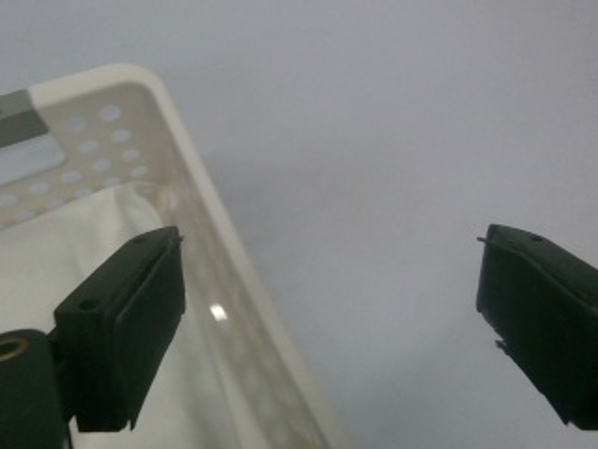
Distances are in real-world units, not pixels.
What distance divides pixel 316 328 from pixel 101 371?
14.5 cm

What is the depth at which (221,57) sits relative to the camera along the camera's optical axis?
0.257 meters

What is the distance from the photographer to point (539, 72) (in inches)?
11.36

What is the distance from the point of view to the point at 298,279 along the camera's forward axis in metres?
0.210

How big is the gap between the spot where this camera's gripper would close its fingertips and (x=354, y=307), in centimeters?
10.3

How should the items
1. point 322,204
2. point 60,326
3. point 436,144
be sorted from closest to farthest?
1. point 60,326
2. point 322,204
3. point 436,144

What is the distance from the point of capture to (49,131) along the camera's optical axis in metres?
0.156

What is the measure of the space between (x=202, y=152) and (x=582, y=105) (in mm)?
260

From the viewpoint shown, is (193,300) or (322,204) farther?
(322,204)

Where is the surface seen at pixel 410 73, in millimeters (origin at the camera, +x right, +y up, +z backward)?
(74, 101, -272)

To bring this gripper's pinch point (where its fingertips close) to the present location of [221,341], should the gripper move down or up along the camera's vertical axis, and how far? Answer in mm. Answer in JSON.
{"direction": "down", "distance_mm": 48}

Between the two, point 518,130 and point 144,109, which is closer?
point 144,109

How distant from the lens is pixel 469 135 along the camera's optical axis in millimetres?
260

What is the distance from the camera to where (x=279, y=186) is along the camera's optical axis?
9.00 inches

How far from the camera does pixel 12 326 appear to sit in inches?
7.26

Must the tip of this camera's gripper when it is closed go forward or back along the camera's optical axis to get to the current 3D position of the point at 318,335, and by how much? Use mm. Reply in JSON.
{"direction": "forward", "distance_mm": 86}

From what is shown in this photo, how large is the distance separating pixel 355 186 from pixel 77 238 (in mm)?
151

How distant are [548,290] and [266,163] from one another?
0.178 m

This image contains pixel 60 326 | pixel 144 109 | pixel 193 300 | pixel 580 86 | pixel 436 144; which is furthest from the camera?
pixel 580 86

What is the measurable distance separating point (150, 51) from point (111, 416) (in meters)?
0.240

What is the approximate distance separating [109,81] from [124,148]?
0.120ft

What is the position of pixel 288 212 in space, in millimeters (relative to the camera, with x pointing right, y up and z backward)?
(-6, 7, -223)

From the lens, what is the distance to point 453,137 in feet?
0.845

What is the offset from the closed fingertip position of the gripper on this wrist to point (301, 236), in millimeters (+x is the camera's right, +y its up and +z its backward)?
(-6, 1, -105)

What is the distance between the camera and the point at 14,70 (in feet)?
0.768

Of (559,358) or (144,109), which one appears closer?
(559,358)

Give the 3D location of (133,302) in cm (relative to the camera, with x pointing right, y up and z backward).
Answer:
(-3.0, -1.4, -7.2)
